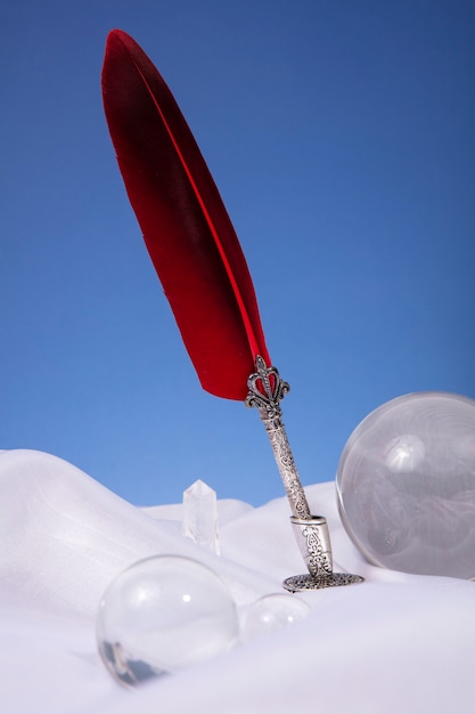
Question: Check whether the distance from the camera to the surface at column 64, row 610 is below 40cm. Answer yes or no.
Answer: no

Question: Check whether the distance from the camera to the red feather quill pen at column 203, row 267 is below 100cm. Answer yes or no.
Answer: yes

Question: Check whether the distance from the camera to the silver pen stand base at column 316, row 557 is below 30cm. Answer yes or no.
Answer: no

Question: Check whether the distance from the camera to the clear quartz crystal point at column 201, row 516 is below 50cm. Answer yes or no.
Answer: no

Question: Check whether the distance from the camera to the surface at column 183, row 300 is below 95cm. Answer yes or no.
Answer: yes

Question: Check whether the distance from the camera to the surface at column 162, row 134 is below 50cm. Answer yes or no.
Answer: no

